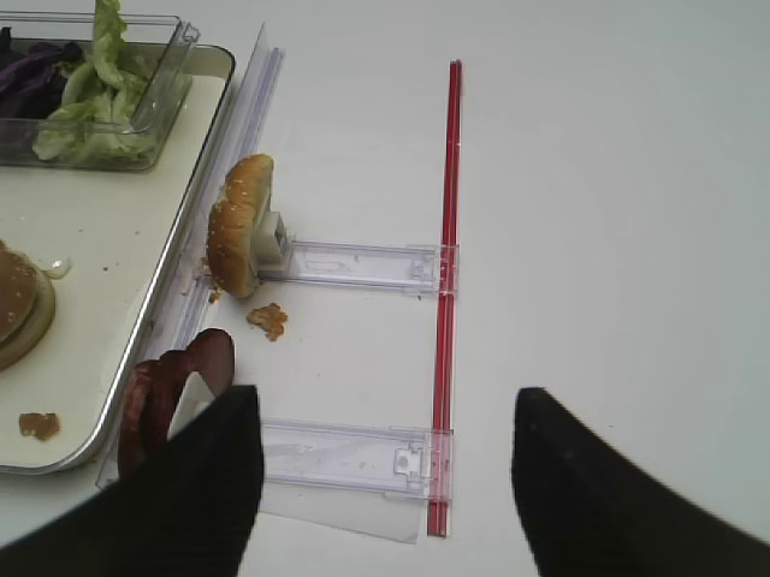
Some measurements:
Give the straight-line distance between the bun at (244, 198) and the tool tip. From the fingertips, the distance to the bun at (244, 198) comes to 24.3 cm.
